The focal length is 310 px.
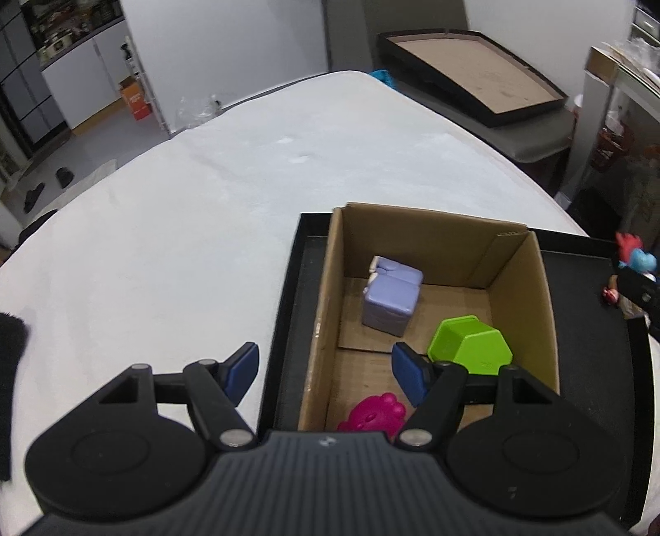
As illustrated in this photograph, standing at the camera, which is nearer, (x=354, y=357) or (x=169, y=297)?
(x=354, y=357)

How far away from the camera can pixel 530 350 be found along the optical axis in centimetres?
17.4

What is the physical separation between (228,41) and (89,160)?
1158 millimetres

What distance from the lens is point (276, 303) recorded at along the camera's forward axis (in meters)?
0.292

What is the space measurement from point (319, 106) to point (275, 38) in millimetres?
1089

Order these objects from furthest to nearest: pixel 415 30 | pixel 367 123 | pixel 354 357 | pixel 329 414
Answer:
1. pixel 415 30
2. pixel 367 123
3. pixel 354 357
4. pixel 329 414

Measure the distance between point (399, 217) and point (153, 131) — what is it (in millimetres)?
1776

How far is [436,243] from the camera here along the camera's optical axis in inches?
8.93

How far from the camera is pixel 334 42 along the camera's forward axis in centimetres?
122.4

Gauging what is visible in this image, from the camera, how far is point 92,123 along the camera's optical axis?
1.703 metres

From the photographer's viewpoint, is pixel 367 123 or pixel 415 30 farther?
pixel 415 30

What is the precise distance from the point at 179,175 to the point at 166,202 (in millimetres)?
57

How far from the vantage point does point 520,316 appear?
7.73 inches

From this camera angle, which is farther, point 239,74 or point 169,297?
point 239,74

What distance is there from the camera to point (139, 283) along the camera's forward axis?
32.0 centimetres

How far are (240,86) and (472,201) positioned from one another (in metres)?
1.363

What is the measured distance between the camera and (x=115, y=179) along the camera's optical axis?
44.7 centimetres

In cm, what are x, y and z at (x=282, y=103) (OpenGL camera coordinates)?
(-7.9, 31.6, -50.0)

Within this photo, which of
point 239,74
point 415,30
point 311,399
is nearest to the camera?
point 311,399

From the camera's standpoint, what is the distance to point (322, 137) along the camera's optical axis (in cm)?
42.9

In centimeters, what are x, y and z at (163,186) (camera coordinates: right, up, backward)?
(-24.8, 13.4, -41.1)

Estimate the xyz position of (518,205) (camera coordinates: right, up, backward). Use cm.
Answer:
(24.5, 8.7, -32.6)

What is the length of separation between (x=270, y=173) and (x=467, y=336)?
12.73 inches
